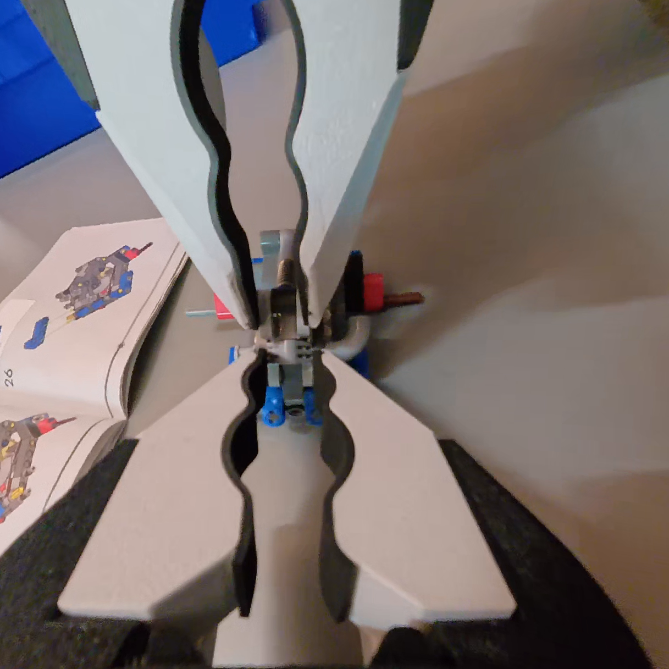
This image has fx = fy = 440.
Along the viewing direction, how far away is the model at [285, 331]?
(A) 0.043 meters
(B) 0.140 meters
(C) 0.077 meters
B
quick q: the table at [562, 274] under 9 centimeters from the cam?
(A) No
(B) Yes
A
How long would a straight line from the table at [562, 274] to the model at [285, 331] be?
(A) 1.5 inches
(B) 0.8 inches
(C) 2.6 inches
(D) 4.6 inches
D
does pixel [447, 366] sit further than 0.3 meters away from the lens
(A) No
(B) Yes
A
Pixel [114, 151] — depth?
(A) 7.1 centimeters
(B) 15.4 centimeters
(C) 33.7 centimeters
C
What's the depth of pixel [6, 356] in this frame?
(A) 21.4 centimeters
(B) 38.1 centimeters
A
